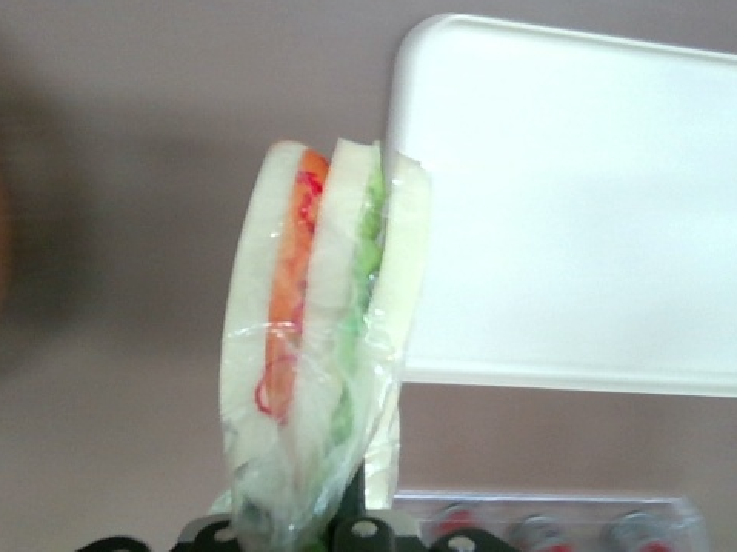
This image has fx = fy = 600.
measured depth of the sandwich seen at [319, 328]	143 mm
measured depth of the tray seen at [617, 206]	435 mm
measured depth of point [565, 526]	536 mm
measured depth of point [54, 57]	374 mm
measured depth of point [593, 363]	482 mm
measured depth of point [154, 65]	381 mm
